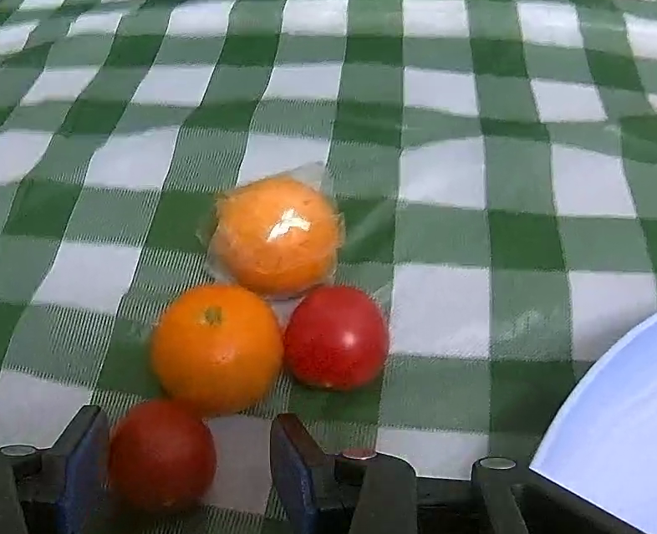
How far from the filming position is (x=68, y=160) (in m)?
0.243

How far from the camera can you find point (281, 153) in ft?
0.793

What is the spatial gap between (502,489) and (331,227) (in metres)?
0.117

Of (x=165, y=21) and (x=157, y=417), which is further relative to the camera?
(x=165, y=21)

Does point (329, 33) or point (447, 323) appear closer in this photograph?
point (447, 323)

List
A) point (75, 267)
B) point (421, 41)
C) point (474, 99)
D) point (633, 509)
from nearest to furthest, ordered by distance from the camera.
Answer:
point (633, 509) < point (75, 267) < point (474, 99) < point (421, 41)

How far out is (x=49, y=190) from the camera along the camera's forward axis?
232 millimetres

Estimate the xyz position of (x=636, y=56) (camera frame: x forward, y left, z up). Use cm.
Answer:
(28.1, -16.3, 10.5)

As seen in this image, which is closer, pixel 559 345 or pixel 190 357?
pixel 190 357

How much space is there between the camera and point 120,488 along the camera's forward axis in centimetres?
14.9

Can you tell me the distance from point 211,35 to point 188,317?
18.8 centimetres

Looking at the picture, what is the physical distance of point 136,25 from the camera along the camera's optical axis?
0.311m

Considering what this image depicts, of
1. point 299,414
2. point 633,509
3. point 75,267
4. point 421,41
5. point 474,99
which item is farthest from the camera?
point 421,41

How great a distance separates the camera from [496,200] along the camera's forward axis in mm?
223

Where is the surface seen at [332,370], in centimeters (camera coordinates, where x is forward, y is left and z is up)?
(17.4, -0.1, -2.9)

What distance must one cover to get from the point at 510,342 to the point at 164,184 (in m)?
0.140

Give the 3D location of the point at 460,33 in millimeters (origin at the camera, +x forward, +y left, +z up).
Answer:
(291, -69, 114)

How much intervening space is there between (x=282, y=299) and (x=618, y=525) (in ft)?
0.442

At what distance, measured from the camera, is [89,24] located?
1.036 ft

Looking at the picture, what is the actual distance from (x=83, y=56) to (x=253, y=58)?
0.304 ft

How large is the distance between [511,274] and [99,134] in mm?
177

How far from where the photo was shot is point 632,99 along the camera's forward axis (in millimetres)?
265

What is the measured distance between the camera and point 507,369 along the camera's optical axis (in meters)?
0.186
